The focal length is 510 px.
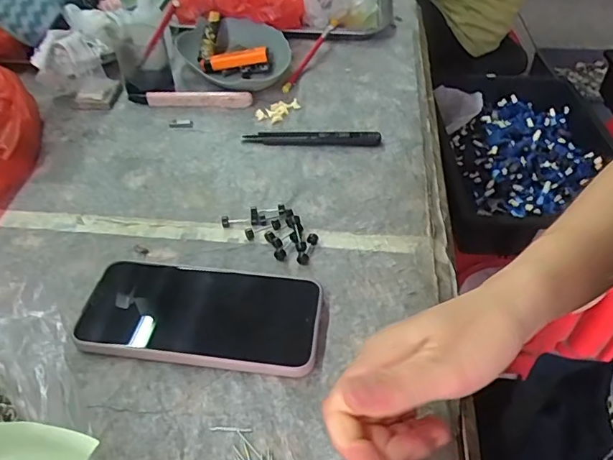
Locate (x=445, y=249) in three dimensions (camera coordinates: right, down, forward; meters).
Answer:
(0.115, 0.016, 0.420)

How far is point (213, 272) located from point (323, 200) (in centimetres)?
12.3

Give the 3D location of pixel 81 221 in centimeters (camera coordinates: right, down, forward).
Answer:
(-19.3, -0.8, 43.6)

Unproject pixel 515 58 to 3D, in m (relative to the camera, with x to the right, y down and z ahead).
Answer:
(0.489, -0.401, 1.191)

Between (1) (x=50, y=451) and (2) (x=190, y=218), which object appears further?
(2) (x=190, y=218)

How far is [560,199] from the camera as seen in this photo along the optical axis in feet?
2.666

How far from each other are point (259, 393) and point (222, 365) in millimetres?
30

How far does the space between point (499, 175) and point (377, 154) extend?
1.410 feet

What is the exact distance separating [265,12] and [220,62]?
102mm

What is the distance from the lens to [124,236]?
42.2 centimetres

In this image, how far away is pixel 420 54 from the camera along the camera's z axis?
660mm

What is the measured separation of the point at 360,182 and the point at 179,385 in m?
0.242

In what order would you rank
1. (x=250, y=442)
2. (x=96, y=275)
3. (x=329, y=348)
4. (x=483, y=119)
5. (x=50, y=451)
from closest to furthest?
(x=50, y=451) < (x=250, y=442) < (x=329, y=348) < (x=96, y=275) < (x=483, y=119)

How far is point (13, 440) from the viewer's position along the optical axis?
0.226 metres

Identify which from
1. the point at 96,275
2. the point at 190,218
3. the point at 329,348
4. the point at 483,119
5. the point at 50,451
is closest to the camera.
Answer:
the point at 50,451

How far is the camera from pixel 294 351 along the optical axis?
0.327 metres

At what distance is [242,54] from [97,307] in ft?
1.209

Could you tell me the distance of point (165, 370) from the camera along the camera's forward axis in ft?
1.087

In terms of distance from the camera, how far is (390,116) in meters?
0.539

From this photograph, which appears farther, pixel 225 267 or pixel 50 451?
pixel 225 267

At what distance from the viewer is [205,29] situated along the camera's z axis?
656mm

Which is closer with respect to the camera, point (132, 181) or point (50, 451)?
point (50, 451)

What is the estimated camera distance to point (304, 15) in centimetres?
65.8
